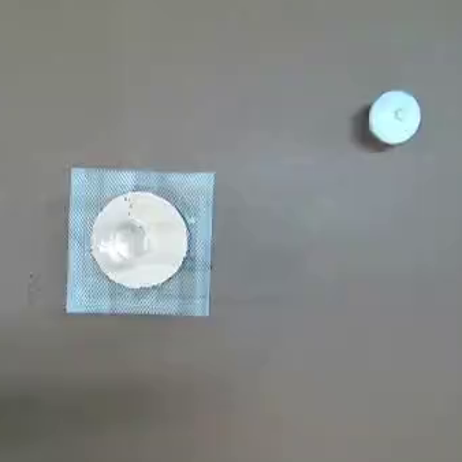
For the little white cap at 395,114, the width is 0.050 m.
